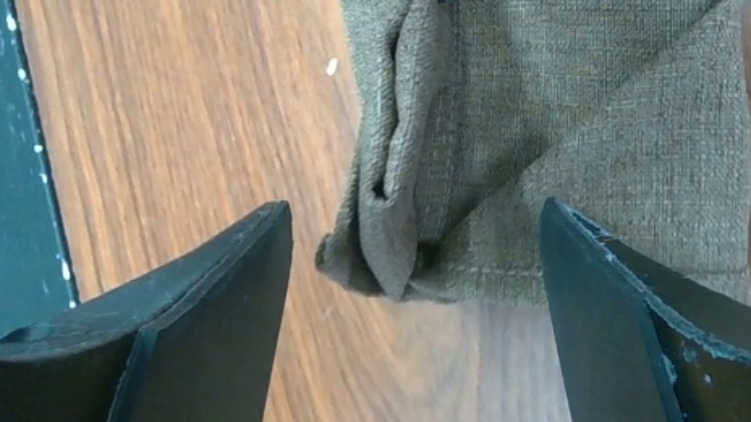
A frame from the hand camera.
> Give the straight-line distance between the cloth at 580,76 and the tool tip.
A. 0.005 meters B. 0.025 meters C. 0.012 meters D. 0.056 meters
D
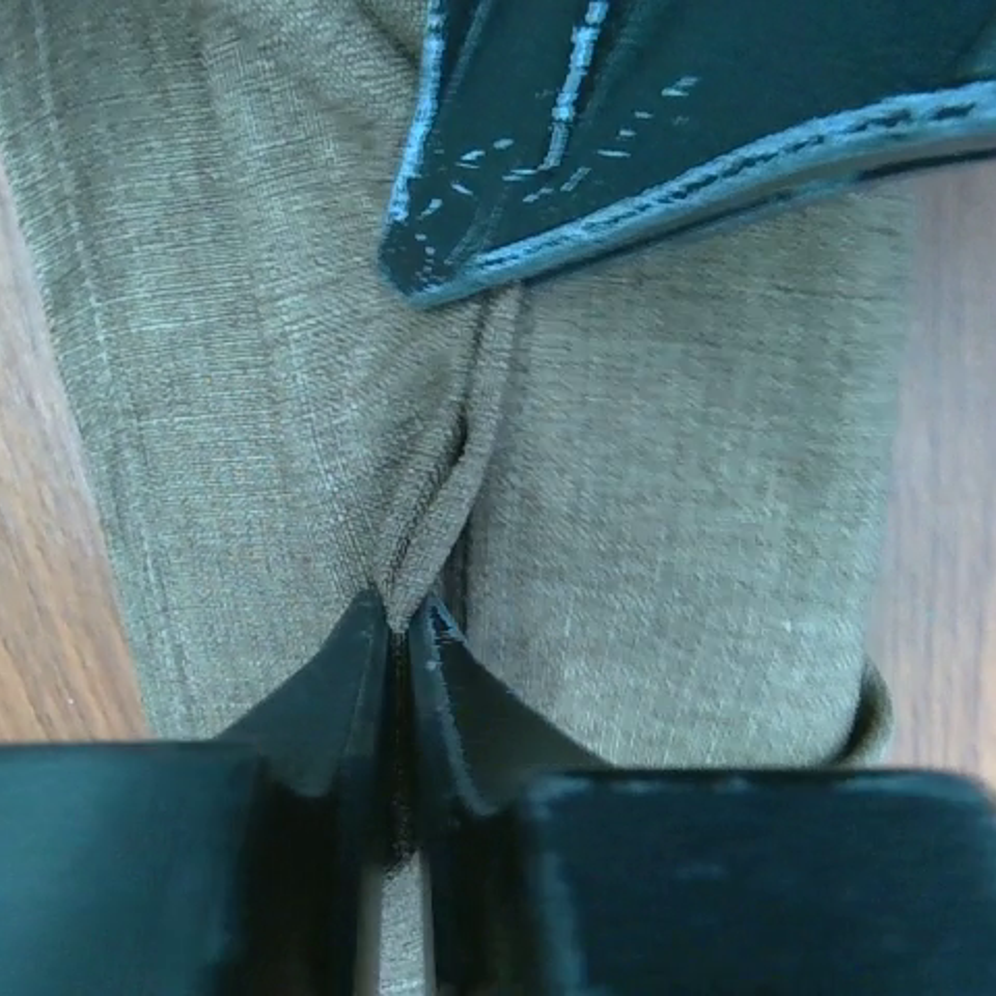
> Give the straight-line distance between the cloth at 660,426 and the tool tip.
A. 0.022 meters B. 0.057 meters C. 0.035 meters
B
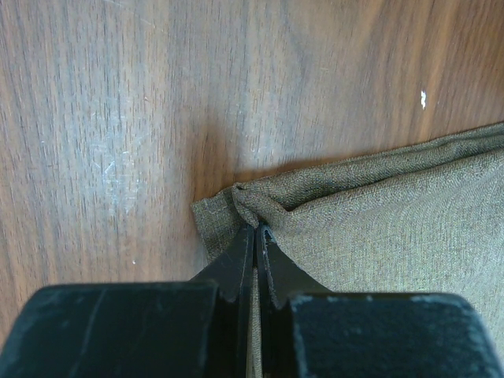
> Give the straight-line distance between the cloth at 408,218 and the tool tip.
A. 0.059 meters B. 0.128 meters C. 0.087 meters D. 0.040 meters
C
